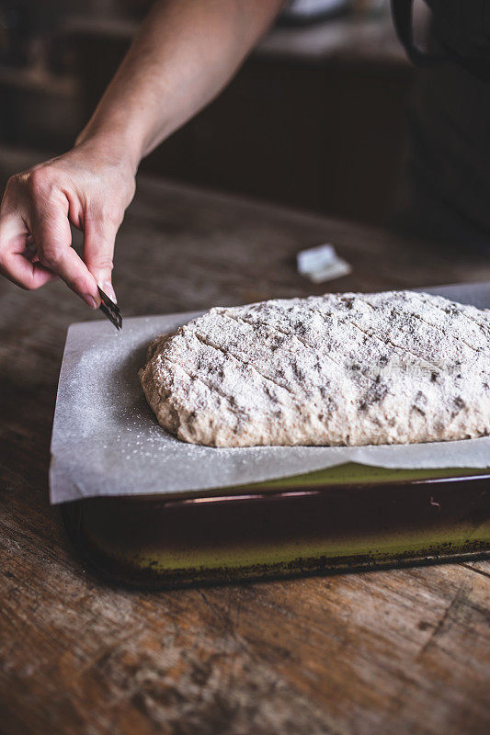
### The small white paper scrap @ x=322, y=264 width?
1.2 inches.

### Looking at this picture, how long is the small white paper scrap @ x=322, y=264?
1.7 inches.

### What depth does the camera see the small white paper scrap @ x=322, y=264 at?
24.5 inches.

